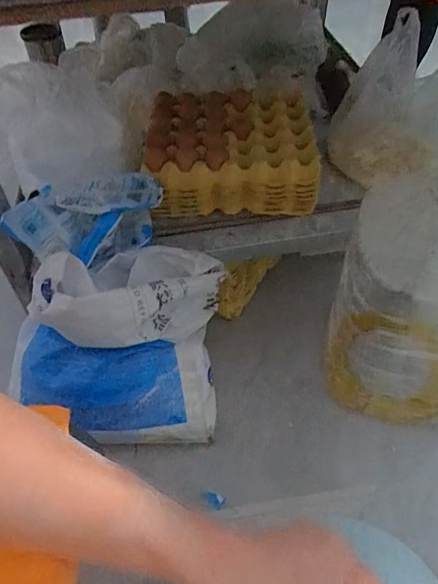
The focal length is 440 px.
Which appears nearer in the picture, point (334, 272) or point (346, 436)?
point (346, 436)

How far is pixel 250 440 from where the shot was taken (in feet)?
2.60

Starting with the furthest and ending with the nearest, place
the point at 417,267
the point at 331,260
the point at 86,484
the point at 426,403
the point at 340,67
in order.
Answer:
the point at 340,67, the point at 331,260, the point at 426,403, the point at 417,267, the point at 86,484

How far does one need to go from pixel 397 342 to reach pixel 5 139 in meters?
0.68

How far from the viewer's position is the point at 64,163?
2.326ft

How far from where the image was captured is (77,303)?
59.3 cm

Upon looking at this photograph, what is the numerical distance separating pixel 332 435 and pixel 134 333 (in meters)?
0.39

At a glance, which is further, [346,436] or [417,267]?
[346,436]

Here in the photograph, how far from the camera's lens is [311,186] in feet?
2.46

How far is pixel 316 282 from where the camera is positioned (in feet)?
3.22

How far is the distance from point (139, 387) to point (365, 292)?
0.37m

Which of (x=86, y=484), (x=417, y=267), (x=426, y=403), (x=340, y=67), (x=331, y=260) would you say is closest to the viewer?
(x=86, y=484)

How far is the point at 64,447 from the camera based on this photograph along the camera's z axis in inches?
13.67

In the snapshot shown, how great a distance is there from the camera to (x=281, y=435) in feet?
2.59

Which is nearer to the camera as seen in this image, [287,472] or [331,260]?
[287,472]

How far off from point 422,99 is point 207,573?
0.88 meters

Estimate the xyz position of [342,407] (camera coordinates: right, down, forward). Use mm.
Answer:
(221, 208, 798)

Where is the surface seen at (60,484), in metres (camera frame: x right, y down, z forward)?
(-0.117, 0.141, 0.326)

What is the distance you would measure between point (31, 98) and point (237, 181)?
33.8 cm

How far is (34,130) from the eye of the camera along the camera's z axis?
2.242 ft

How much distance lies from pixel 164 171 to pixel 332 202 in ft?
1.01

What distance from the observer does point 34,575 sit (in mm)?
359

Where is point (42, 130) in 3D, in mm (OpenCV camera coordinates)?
(-271, -248, 682)
